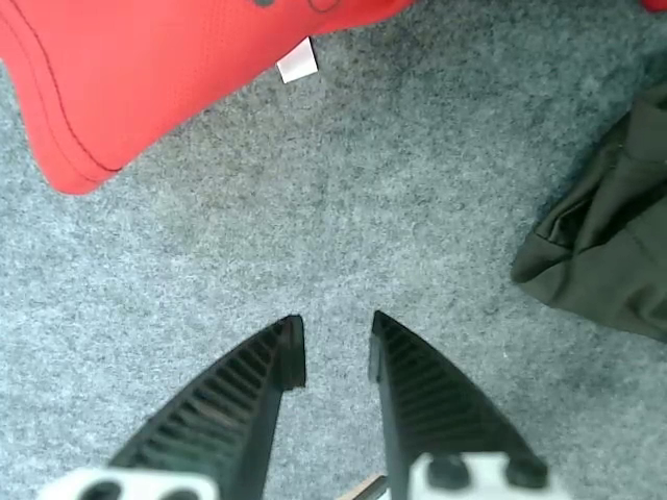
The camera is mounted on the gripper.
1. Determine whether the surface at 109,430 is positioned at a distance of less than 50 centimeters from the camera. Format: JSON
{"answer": true}
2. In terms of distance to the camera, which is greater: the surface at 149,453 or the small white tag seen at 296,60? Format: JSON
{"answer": "small white tag seen at 296,60"}
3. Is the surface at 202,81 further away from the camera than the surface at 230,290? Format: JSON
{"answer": false}
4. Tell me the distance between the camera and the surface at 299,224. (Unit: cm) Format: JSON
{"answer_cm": 20.4}
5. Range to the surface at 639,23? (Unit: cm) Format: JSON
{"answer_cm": 17.6}
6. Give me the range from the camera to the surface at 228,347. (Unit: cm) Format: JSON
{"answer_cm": 22.6}
